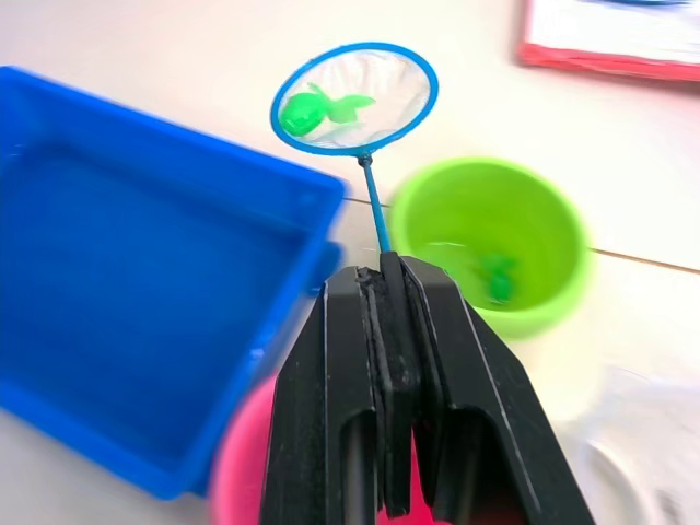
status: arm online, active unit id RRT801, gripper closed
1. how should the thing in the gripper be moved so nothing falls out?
slowly, keeping it level
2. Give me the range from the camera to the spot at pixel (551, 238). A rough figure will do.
The spot at pixel (551, 238) sits about 246 mm away.
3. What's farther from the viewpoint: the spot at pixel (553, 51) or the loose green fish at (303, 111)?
The farther one is the spot at pixel (553, 51).
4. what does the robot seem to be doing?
scooping toy fish with a net
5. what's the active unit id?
RRT801
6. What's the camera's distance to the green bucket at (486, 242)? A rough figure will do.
Roughly 284 mm from the viewpoint.
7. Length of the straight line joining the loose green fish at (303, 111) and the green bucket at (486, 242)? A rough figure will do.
My estimate is 150 mm.
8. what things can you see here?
blue bin, net, green toy fish, green bucket, pink container
